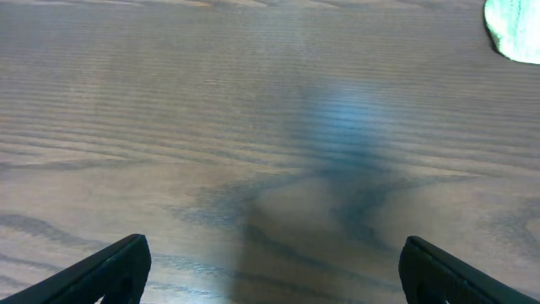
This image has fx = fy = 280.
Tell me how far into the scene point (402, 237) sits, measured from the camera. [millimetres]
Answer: The camera is 185 millimetres from point (402, 237).
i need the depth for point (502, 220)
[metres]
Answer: 0.186 metres from the camera.
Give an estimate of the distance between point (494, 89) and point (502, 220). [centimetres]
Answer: Roughly 11.3 centimetres in a straight line.
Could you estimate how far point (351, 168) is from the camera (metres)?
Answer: Depth: 0.207 metres.
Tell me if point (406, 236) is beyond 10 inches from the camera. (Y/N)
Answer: N
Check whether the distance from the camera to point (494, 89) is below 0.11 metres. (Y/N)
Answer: N
